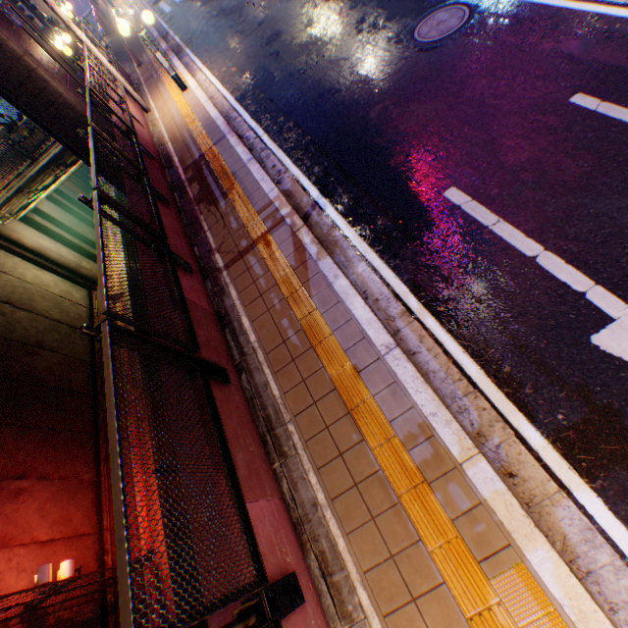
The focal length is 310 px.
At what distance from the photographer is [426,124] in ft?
18.0

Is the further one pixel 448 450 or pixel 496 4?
pixel 496 4

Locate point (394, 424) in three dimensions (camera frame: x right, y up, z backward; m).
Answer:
(0.91, -1.24, -3.51)

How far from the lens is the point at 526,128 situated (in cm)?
461

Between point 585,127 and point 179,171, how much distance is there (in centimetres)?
835

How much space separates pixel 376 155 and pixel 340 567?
6064mm

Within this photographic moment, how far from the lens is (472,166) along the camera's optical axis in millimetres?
4738

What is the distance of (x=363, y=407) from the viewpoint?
373 cm

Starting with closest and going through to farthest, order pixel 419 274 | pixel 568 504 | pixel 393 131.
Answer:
pixel 568 504 < pixel 419 274 < pixel 393 131

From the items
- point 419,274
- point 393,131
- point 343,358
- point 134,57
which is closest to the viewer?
point 343,358

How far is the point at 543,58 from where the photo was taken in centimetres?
501

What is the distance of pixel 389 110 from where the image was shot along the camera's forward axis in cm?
607

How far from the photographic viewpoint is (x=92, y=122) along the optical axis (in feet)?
17.8

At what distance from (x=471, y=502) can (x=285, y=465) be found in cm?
202

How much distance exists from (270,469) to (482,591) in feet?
7.57

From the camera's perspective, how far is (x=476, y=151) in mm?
4816

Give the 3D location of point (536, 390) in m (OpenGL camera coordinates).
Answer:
(2.32, -0.79, -3.27)

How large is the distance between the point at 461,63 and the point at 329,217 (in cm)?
378

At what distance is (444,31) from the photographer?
6332mm

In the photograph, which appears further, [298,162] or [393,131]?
[298,162]

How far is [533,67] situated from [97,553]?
1796 centimetres

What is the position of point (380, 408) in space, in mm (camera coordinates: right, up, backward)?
(770, -1101, -3650)

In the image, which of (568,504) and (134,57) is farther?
(134,57)
